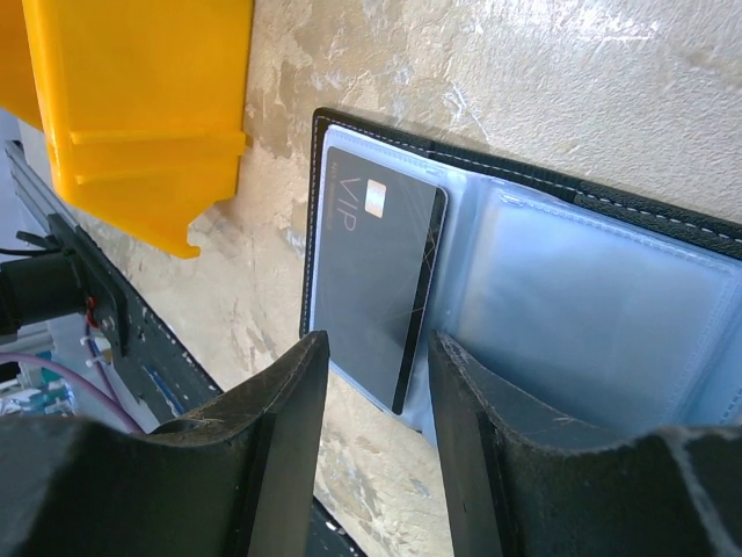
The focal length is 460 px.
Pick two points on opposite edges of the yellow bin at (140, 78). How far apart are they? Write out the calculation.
Real size ≈ 7.8 cm
Edge pixels: (44, 128), (240, 128)
Size in the image = 240 − 44 = 196 px
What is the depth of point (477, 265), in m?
0.131
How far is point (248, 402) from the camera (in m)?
0.087
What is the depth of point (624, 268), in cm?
10.2
